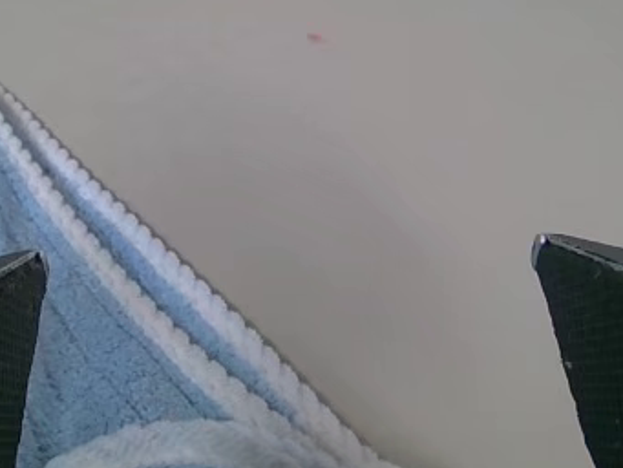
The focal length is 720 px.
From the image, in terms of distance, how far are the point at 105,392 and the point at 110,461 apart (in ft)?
0.072

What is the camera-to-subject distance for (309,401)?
168mm

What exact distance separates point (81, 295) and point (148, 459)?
0.186ft

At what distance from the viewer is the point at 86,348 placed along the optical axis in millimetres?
175

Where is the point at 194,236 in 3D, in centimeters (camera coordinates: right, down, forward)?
(-3.5, 0.1, 21.4)

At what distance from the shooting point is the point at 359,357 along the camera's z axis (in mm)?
183

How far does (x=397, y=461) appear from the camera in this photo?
0.162 m

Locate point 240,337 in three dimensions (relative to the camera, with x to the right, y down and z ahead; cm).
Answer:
(-1.8, 2.6, 18.1)

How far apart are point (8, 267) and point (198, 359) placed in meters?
0.091

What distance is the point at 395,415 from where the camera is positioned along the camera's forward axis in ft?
0.561

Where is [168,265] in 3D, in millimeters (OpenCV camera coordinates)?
(-39, 9, 197)

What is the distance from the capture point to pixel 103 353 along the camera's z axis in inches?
6.84

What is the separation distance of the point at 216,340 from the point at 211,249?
38mm

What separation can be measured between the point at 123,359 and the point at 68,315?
0.022 meters

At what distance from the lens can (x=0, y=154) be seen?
22.3cm

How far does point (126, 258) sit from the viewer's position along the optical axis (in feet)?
0.656

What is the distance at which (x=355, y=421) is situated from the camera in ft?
0.559
